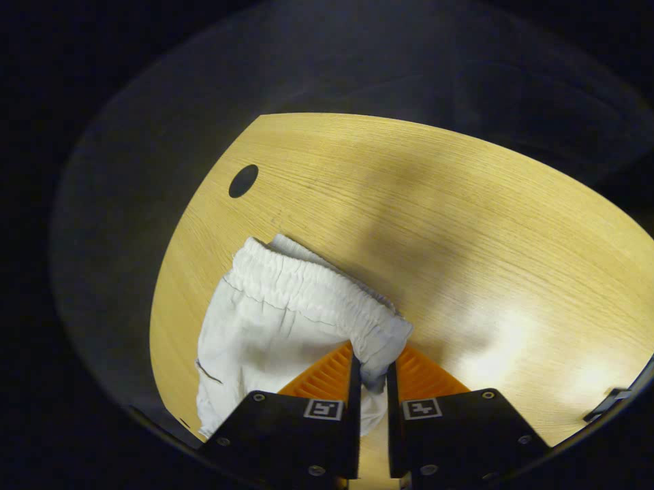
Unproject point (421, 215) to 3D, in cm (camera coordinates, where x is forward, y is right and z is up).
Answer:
(17.6, 8.1, 3.0)

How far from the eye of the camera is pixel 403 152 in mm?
210

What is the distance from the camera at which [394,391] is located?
0.243 ft

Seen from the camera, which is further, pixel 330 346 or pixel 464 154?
pixel 464 154

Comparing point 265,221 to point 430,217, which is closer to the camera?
point 430,217

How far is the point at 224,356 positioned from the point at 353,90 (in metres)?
0.61

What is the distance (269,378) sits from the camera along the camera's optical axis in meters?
0.15

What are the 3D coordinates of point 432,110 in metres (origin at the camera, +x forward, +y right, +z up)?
(0.394, 0.237, 0.383)

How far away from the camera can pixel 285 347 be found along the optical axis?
16.0 cm

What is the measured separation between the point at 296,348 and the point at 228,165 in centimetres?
36.3

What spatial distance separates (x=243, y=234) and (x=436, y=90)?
533mm

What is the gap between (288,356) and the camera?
0.16m

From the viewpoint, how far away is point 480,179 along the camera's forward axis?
0.16 m

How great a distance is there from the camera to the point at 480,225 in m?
0.15

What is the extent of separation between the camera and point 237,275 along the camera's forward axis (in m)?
0.20

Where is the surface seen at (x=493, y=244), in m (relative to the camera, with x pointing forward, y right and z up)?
(0.140, 0.134, 0.001)

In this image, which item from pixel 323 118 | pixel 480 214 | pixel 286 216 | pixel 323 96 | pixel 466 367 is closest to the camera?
pixel 466 367

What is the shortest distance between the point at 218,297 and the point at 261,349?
3.08 inches

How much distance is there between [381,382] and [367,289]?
0.09 m

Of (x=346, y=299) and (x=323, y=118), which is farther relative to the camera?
(x=323, y=118)

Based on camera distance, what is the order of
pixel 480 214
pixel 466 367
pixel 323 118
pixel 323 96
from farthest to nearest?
pixel 323 96 > pixel 323 118 > pixel 480 214 > pixel 466 367

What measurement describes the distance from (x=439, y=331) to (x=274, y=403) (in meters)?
0.13

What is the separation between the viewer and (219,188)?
0.33 meters
